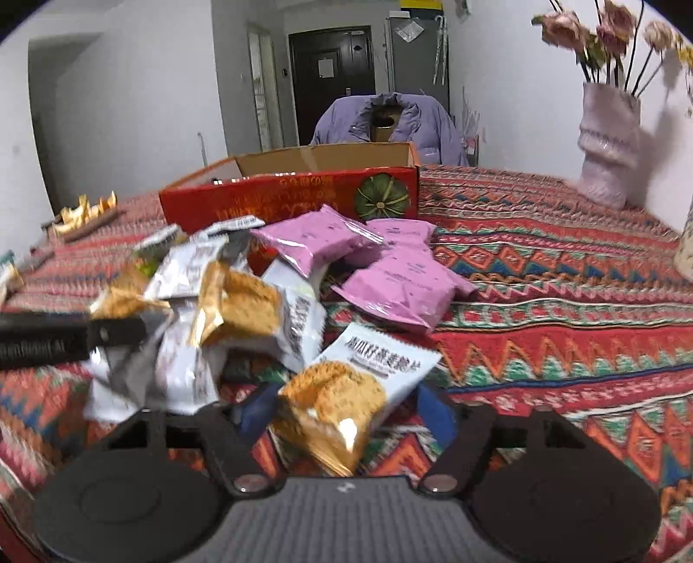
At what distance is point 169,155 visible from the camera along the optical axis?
2499 mm

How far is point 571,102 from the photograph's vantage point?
633mm

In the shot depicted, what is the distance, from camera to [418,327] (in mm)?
198

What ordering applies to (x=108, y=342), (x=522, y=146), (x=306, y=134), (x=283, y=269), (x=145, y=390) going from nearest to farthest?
(x=108, y=342) → (x=145, y=390) → (x=283, y=269) → (x=522, y=146) → (x=306, y=134)

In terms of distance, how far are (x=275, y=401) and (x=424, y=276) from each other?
13.9cm

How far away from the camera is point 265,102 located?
3257 millimetres

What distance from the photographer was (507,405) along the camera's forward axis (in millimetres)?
152

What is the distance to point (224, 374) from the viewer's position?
18.4 cm

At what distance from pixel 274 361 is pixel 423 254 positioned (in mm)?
142

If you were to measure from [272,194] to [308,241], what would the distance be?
137mm

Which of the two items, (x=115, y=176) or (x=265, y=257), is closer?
(x=265, y=257)

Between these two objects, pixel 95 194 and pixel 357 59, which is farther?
pixel 357 59

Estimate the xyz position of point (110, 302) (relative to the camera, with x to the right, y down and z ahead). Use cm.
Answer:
(-15.9, -0.7, 17.2)

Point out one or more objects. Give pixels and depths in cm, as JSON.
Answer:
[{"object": "box", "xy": [295, 199], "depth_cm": 33.6}]

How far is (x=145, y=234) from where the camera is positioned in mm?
430

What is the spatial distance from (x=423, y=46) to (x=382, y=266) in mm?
3053

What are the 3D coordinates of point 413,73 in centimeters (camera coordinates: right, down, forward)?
(58.1, -215.7, 226.8)

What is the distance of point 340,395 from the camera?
0.439 ft
